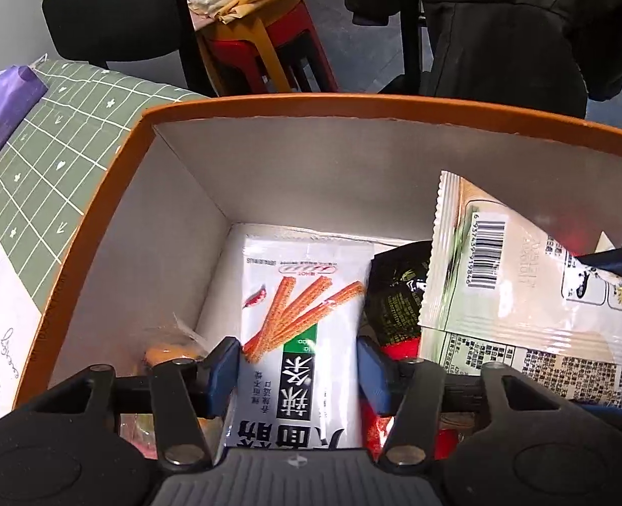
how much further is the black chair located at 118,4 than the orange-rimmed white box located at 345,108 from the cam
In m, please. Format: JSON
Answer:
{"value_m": 0.31}
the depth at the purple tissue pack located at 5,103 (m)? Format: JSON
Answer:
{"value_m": 0.44}
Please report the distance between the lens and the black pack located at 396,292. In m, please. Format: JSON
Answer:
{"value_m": 0.19}
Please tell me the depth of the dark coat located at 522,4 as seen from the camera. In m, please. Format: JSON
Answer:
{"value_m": 0.36}
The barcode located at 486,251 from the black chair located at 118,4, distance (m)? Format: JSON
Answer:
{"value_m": 0.63}
